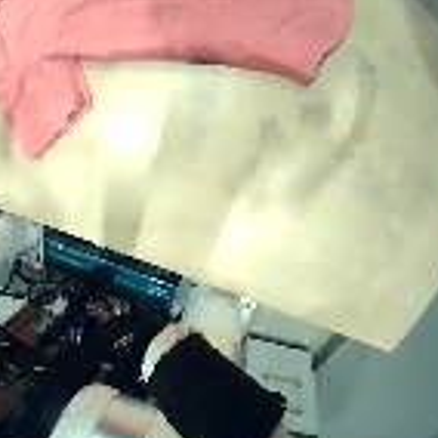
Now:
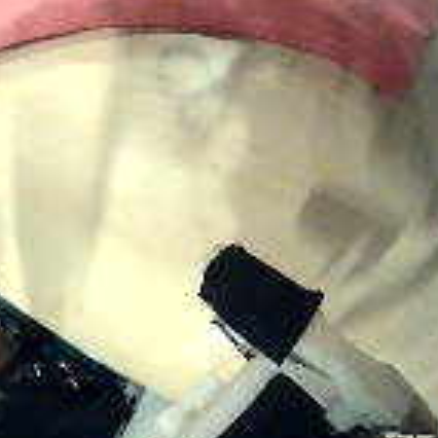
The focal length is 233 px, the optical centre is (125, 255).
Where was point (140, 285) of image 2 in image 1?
[193, 196]
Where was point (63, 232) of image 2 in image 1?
[146, 174]
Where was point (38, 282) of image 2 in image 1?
[122, 213]
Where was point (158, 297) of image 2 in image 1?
[204, 201]
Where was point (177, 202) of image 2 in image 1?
[211, 148]
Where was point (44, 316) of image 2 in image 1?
[122, 241]
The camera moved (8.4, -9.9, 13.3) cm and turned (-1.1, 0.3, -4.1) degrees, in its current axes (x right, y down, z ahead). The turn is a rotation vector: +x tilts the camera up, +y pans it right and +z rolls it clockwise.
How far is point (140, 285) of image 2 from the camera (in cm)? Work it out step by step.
In image 1: (193, 196)
Lens distortion: small
Corrected for the turn = (193, 196) rotated by (1.1, -0.3, 4.1) degrees = (196, 196)
Parallax in y = 196 − 285 = -89 px
Pixels from centre = 196 − 255 = -59 px
Depth = (focal length × move down − pixels from centre × move ahead) ÷ parallax = (233 × (-9.9) − (-59) × 13.3) ÷ (-89) = (-2306.7 − (-784.7)) ÷ (-89) = -1522 ÷ (-89) = 17.1 cm
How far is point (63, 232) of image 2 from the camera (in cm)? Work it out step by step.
In image 1: (146, 174)
Lens distortion: small
Corrected for the turn = (146, 174) rotated by (1.1, -0.3, 4.1) degrees = (151, 171)
Parallax in x = 151 − 63 = 88 px
Pixels from centre = 151 − 125 = 26 px
Depth = (focal length × move right − pixels from centre × move ahead) ÷ parallax = (233 × 8.4 − 26 × 13.3) ÷ 88 = (1957.2 − 345.8) ÷ 88 = 1611.4 ÷ 88 = 18.3 cm
